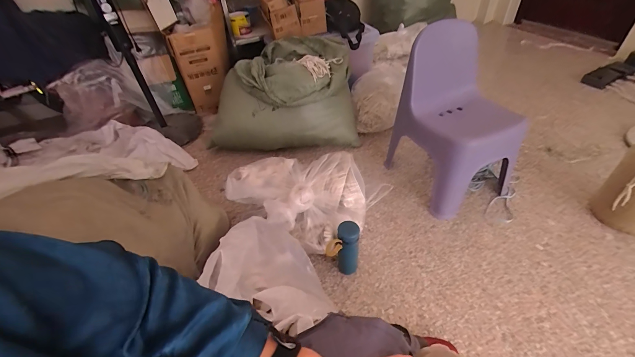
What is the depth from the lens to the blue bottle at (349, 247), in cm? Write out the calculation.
Opposite edges: (348, 220), (348, 275)
Actual span parallel to the image plane: about 17.3 cm
Span in the image = 275 - 220 = 55 px
Focal length: about 290 px
Distance from the camera = focal length * actual span / span in the image = 290 * 17.3 / 55 = 91.2 cm
